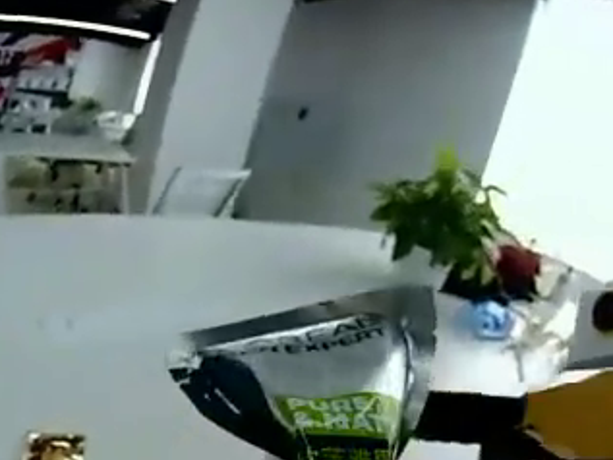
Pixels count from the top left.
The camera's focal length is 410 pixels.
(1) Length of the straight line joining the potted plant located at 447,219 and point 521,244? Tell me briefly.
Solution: Around 62.4 centimetres.
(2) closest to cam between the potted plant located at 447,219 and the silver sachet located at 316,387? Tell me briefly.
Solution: The nearer one is the silver sachet.
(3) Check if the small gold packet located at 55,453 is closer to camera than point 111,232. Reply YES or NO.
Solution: YES
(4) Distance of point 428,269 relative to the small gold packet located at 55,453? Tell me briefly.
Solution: Just about 90.8 centimetres.
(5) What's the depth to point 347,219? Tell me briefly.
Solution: Its depth is about 301.7 centimetres.
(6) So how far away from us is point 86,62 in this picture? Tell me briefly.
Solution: It's 457.1 centimetres away.
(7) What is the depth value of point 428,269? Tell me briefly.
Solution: The camera is 100.3 centimetres from point 428,269.
